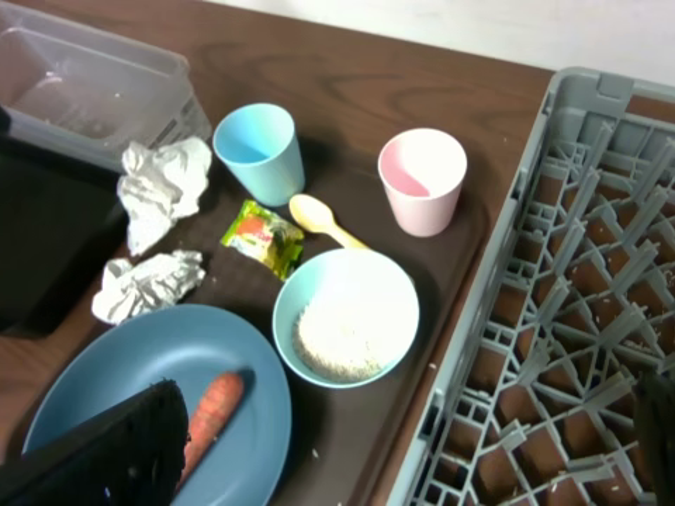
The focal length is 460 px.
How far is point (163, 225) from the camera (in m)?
0.46
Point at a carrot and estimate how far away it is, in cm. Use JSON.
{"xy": [222, 395], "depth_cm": 36.7}
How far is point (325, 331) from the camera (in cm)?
40.1
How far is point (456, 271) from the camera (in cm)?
43.4
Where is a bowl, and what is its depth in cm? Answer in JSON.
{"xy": [353, 279], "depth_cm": 41.4}
